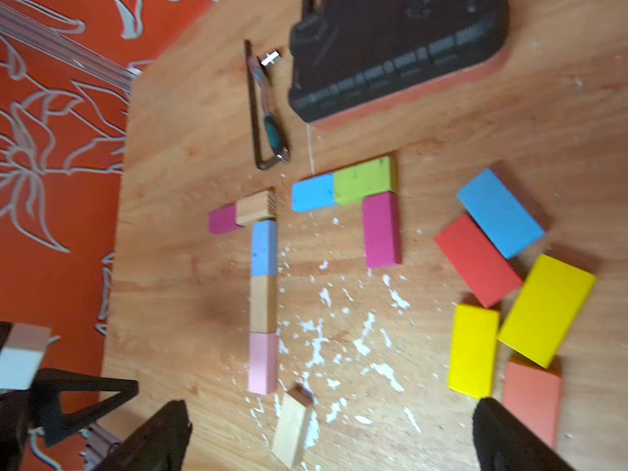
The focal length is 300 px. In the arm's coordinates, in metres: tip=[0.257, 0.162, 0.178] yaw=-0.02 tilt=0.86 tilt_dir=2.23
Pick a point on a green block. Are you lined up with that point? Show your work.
Green block: at (366, 179)
Going straight down, the gripper lands at: (459, 351)
Gap right in the picture ≈ -0.074 m
Gap up in the picture ≈ 0.137 m
Picture right, in the arm's axes = (cos(yaw), sin(yaw)) = (cos(-0.02), sin(-0.02)) = (1.000, -0.020)
Picture up, in the arm's axes = (-sin(yaw), cos(yaw)) = (0.020, 1.000)
Move = gap right × picture right + gap up × picture up = -0.074 × (1.000, -0.020) + 0.137 × (0.020, 1.000) = (-0.071, 0.138) m
New position = tip + move = (0.257, 0.162) + (-0.071, 0.138) = (0.186, 0.300) m
Distance to move = √((-0.071)² + 0.138²) = 0.155 m
Lined up (within 0.02 m)? 0.155 ≥ 0.02, so no
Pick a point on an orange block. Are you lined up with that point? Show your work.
Orange block: at (531, 386)
Going straight down, the gripper lands at: (459, 351)
Gap right in the picture ≈ 0.042 m
Gap up in the picture ≈ -0.015 m
Picture right, in the arm's axes = (cos(yaw), sin(yaw)) = (cos(-0.02), sin(-0.02)) = (1.000, -0.020)
Picture up, in the arm's axes = (-sin(yaw), cos(yaw)) = (0.020, 1.000)
Move = gap right × picture right + gap up × picture up = 0.042 × (1.000, -0.020) + (-0.015) × (0.020, 1.000) = (0.042, -0.016) m
New position = tip + move = (0.257, 0.162) + (0.042, -0.016) = (0.299, 0.146) m
Distance to move = √(0.042² + (-0.016)²) = 0.045 m
Lined up (within 0.02 m)? 0.045 ≥ 0.02, so no
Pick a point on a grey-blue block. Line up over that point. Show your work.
Grey-blue block: at (508, 224)
Going straight down, the gripper lands at: (459, 351)
Gap right in the picture ≈ 0.037 m
Gap up in the picture ≈ 0.083 m
Picture right, in the arm's axes = (cos(yaw), sin(yaw)) = (cos(-0.02), sin(-0.02)) = (1.000, -0.020)
Picture up, in the arm's axes = (-sin(yaw), cos(yaw)) = (0.020, 1.000)
Move = gap right × picture right + gap up × picture up = 0.037 × (1.000, -0.020) + 0.083 × (0.020, 1.000) = (0.039, 0.082) m
New position = tip + move = (0.257, 0.162) + (0.039, 0.082) = (0.296, 0.244) m
Distance to move = √(0.039² + 0.082²) = 0.091 m
Lined up to begin with (within 0.02 m)? 0.091 ≥ 0.02, so no
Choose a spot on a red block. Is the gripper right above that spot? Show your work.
Red block: at (486, 271)
Going straight down, the gripper lands at: (459, 351)
Gap right in the picture ≈ 0.022 m
Gap up in the picture ≈ 0.053 m
Picture right, in the arm's axes = (cos(yaw), sin(yaw)) = (cos(-0.02), sin(-0.02)) = (1.000, -0.020)
Picture up, in the arm's axes = (-sin(yaw), cos(yaw)) = (0.020, 1.000)
Move = gap right × picture right + gap up × picture up = 0.022 × (1.000, -0.020) + 0.053 × (0.020, 1.000) = (0.023, 0.053) m
New position = tip + move = (0.257, 0.162) + (0.023, 0.053) = (0.280, 0.215) m
Distance to move = √(0.023² + 0.053²) = 0.058 m
Lined up (within 0.02 m)? 0.058 ≥ 0.02, so no
